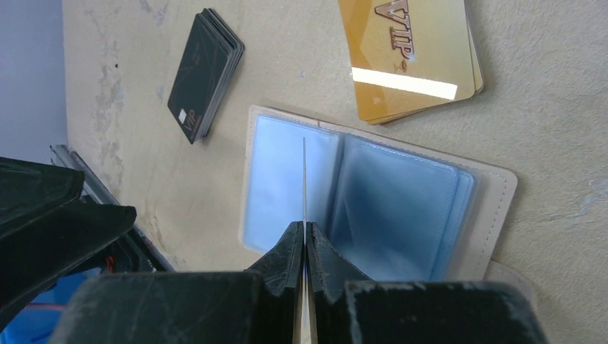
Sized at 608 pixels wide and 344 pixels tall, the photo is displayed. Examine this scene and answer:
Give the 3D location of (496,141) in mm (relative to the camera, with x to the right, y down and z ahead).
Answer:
(78, -15, 129)

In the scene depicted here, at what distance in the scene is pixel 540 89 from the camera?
117 mm

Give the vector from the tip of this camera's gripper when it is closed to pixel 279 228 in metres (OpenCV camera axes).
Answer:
(-0.018, 0.008, 0.060)

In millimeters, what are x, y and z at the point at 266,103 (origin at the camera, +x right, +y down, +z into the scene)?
(-30, -50, 214)

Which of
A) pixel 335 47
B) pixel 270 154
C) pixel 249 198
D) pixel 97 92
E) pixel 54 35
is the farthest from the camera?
pixel 54 35

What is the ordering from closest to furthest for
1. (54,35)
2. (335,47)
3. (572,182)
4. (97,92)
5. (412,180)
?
1. (572,182)
2. (412,180)
3. (335,47)
4. (97,92)
5. (54,35)

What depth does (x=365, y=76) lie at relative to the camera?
152mm

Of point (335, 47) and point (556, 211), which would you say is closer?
point (556, 211)

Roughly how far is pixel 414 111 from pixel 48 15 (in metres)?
0.671

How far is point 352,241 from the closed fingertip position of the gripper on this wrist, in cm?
3.7

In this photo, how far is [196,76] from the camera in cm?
24.5

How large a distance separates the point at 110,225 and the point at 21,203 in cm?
6.1

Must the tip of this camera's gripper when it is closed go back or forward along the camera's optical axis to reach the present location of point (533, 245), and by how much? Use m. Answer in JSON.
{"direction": "back", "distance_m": 0.023}

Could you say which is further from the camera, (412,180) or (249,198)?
(249,198)

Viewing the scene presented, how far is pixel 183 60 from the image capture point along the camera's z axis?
0.256 m

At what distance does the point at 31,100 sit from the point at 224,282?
73.0 cm

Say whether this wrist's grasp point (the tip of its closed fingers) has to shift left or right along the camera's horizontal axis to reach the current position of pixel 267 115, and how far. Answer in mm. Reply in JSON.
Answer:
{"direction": "left", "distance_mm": 26}

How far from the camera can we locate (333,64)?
0.577ft

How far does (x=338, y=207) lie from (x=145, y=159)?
271 millimetres

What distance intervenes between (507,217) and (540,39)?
0.231 ft

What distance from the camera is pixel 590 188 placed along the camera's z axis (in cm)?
11.2

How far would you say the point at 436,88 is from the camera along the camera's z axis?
0.132 m

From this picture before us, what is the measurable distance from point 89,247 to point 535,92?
0.746 ft

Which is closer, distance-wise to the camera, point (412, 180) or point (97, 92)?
point (412, 180)

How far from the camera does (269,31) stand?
0.203 meters

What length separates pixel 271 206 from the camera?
0.208m

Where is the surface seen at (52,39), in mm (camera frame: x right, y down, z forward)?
(-452, -240, 541)
